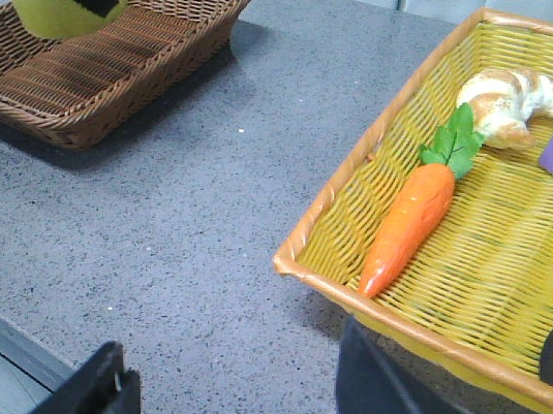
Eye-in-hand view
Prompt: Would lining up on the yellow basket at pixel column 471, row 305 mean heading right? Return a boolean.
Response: True

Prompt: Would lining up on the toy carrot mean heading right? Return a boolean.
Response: True

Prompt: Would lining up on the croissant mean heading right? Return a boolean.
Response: True

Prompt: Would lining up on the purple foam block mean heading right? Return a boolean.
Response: True

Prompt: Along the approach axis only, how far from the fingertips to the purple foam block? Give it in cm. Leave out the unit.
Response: 33.9

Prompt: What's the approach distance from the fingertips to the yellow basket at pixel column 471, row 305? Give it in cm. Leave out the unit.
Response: 22.6

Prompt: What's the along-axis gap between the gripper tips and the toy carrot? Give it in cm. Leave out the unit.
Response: 27.4

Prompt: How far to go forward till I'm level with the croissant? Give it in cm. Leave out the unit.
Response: 35.9

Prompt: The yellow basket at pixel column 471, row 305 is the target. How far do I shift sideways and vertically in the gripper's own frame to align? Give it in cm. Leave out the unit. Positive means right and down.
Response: 17.1, 10.2

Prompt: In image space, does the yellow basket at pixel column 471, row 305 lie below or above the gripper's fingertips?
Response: Above

